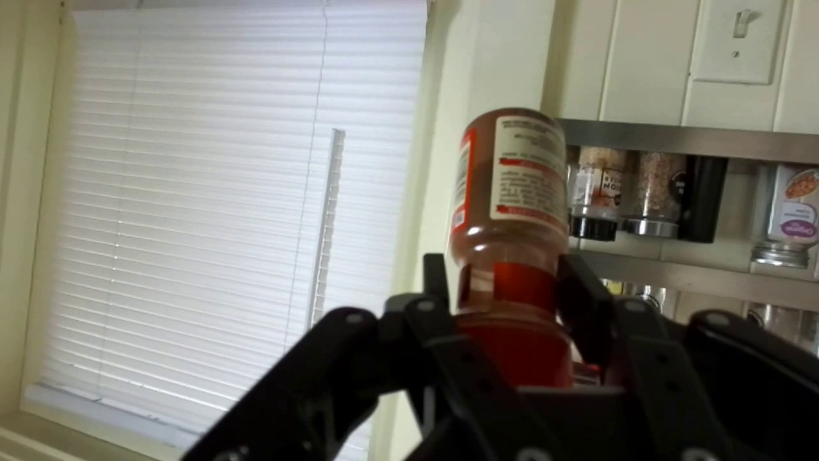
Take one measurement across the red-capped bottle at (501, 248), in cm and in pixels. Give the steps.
Real span ~ 4.1 cm
Edge pixels: (450, 249), (567, 247)
Apparent span = sqrt((567 - 450)**2 + (249 - 247)**2) = 117 px
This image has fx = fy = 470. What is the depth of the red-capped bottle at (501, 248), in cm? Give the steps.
Depth = focal length * real span / apparent span = 470 * 4.1 / 117 = 16.5 cm
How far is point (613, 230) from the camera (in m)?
0.44
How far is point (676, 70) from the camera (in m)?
0.50
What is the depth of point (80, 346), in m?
0.87
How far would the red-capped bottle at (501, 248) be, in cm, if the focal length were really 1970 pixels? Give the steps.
Depth = focal length * real span / apparent span = 1970 * 4.1 / 117 = 69.0 cm
